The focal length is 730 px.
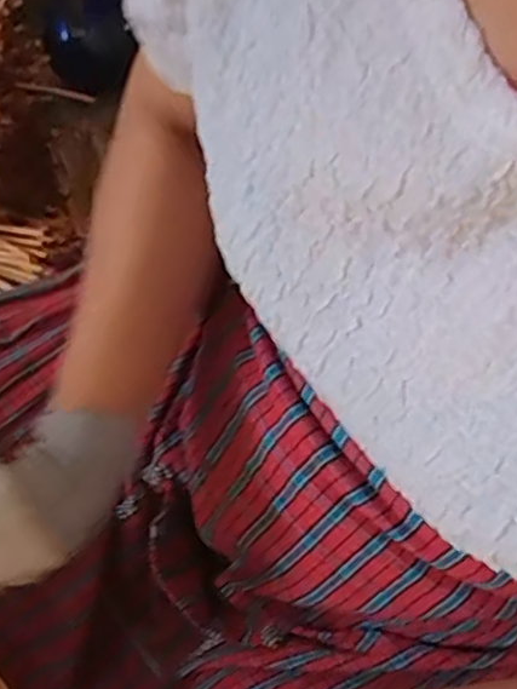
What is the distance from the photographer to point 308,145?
0.798 ft

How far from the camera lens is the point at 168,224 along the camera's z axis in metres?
0.397

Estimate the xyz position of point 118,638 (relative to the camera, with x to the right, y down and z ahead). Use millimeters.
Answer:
(-108, 229, 538)

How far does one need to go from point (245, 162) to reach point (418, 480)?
127 mm

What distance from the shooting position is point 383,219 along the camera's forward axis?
23.3 centimetres

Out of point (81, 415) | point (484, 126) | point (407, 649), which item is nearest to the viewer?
point (484, 126)

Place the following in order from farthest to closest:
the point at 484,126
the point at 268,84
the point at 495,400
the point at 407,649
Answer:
1. the point at 407,649
2. the point at 268,84
3. the point at 495,400
4. the point at 484,126

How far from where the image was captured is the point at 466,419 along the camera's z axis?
9.19 inches

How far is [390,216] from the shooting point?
227mm

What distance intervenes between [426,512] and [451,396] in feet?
0.171

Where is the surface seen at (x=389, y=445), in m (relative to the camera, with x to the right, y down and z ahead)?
(0.046, 0.036, 0.262)

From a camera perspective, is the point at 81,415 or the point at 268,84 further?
the point at 81,415

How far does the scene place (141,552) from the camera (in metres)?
0.516

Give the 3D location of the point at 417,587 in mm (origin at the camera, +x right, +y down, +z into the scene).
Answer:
(81, 124, 370)

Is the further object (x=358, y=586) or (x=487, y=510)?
(x=358, y=586)

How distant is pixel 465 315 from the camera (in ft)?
0.757

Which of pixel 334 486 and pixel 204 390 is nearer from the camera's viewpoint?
pixel 334 486

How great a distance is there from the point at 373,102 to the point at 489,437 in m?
0.102

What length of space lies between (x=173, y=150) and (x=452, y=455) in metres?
0.230

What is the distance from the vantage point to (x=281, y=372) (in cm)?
38.9

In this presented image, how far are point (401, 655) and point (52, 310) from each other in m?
0.318

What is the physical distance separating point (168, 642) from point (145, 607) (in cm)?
3.2

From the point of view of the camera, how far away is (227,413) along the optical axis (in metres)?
0.416
